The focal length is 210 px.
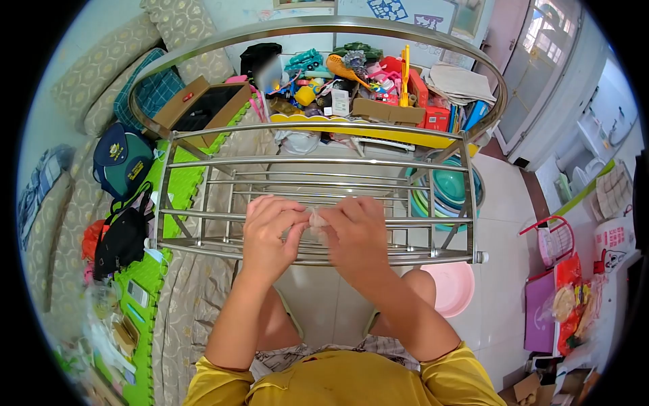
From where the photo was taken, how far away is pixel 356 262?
0.742ft

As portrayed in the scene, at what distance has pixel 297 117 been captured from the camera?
97.3cm

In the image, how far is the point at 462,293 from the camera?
2.754ft

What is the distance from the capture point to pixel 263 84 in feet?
2.823

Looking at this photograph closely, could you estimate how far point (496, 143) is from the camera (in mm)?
1606

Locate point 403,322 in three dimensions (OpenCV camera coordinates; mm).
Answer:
(93, 161, 236)

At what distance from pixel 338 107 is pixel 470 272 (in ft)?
3.534

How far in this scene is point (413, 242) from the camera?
1.986 feet

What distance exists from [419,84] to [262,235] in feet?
3.156

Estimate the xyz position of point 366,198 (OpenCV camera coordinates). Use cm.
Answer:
(4.1, -0.6, 26.5)

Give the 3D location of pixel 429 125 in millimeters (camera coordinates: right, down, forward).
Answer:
(496, -406, 948)

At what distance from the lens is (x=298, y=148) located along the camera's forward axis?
124.1cm

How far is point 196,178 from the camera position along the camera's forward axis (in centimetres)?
61.5

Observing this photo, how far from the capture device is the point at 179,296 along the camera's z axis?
46.8cm
